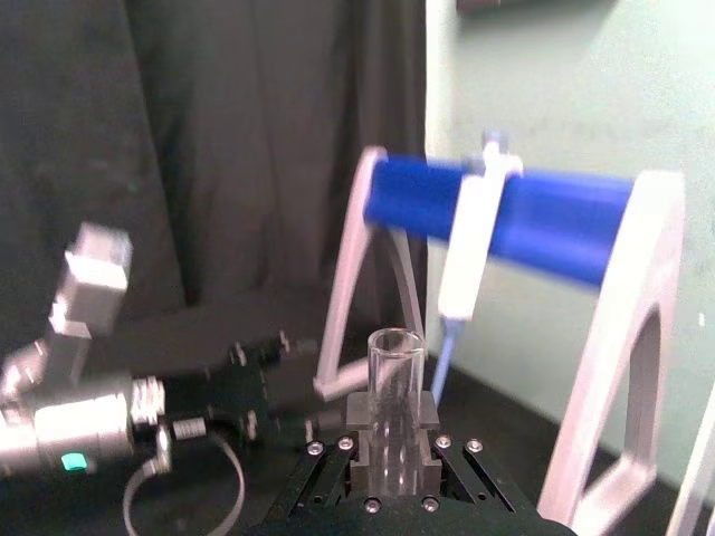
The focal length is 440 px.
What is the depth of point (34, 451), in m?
0.280
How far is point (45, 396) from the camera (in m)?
0.290
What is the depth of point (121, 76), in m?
0.593
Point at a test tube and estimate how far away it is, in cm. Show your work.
Location: (403, 384)
Endpoints: (370, 412), (419, 412)
Apparent size = 419 − 370 = 49 px
Actual size ≈ 1.6 cm
Distance = focal length × actual size ÷ apparent size = 440 × 1.6 ÷ 49 = 14.4 cm
